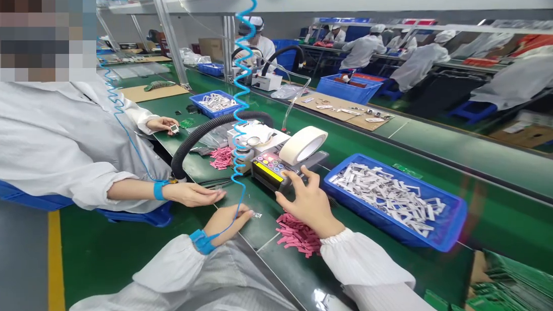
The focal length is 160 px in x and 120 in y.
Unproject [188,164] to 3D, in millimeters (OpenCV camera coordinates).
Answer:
(-294, 40, 483)

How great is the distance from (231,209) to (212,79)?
1433 mm

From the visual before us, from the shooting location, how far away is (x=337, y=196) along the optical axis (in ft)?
1.48

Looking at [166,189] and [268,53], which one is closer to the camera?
[166,189]

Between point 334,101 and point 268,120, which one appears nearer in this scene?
point 268,120

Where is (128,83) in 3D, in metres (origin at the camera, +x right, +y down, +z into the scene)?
(-1.070, -0.700, 0.930)

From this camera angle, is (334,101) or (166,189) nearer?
(166,189)

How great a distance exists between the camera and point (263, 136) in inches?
16.48

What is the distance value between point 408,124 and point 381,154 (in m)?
0.44

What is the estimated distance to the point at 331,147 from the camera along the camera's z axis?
648 mm

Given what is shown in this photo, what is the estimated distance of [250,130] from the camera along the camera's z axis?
0.44 m

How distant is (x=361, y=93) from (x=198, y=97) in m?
1.78

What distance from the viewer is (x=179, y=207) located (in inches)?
38.05

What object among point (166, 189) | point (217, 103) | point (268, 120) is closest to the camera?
point (166, 189)

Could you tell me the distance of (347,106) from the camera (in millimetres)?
971

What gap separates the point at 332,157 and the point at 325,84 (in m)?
1.71

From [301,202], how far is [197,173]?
332mm

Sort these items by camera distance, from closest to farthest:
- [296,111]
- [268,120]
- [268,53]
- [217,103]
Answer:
[268,120]
[217,103]
[296,111]
[268,53]

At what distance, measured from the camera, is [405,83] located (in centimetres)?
312.3

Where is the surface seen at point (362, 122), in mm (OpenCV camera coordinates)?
(406, -215, 844)

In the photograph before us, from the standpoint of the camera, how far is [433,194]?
1.551ft

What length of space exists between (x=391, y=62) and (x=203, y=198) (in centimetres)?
514.0

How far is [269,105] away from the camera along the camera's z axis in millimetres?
1104
